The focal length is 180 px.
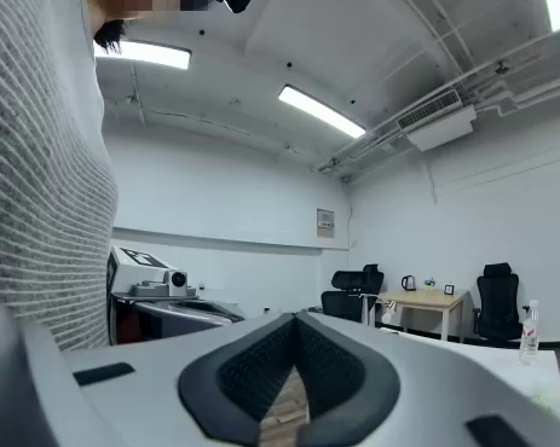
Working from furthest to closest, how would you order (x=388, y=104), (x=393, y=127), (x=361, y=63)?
(x=393, y=127) > (x=388, y=104) > (x=361, y=63)

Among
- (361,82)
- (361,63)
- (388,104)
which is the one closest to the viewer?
(361,63)

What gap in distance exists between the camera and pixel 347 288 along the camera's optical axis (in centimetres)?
145.0

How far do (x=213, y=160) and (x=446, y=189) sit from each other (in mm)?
3531

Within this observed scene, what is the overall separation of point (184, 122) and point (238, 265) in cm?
235.4

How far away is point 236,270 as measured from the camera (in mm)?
2729

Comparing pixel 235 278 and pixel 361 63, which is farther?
pixel 235 278

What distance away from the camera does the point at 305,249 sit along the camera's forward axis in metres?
3.289

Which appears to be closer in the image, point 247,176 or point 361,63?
point 361,63

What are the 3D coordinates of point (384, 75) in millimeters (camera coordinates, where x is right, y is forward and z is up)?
(1273, 1695, 1880)

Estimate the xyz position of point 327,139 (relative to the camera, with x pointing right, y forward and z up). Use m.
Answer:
(0.823, 2.988, 1.499)

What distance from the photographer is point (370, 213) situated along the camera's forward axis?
10.709 ft

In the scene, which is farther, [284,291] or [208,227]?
[284,291]

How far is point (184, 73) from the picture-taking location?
176.0 cm

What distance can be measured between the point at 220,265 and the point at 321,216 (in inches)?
79.79

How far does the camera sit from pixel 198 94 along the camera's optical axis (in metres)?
2.120

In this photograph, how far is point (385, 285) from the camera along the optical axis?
2.776 meters

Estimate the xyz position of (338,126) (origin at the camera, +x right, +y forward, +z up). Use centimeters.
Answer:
(71.3, 204.7, 122.6)

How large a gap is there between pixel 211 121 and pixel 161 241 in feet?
6.031

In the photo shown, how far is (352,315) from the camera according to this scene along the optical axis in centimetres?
145.2

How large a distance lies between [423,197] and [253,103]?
2914 mm

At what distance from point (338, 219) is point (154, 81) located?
3861 millimetres

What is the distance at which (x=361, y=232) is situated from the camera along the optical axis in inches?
135.34
